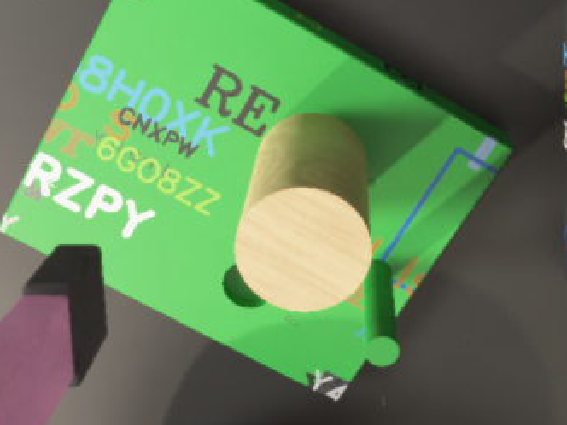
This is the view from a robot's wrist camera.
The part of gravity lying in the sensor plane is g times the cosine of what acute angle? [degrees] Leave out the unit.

66

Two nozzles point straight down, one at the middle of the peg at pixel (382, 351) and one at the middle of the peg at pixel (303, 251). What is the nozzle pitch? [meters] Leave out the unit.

0.034

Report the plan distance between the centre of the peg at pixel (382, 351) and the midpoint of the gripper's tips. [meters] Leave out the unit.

0.050

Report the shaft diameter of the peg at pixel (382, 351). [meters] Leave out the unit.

0.008

